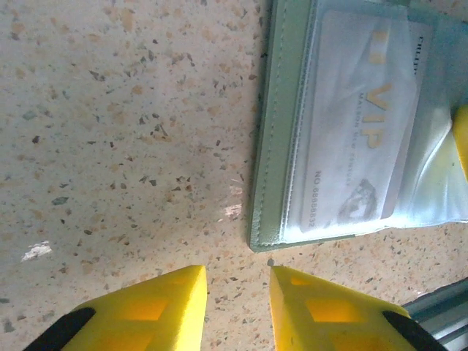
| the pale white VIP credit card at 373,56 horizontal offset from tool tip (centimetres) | right: 5.3 |
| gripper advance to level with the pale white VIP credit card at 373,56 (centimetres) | 5.5 |
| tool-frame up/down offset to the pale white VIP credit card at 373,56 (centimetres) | up: 6.4 |
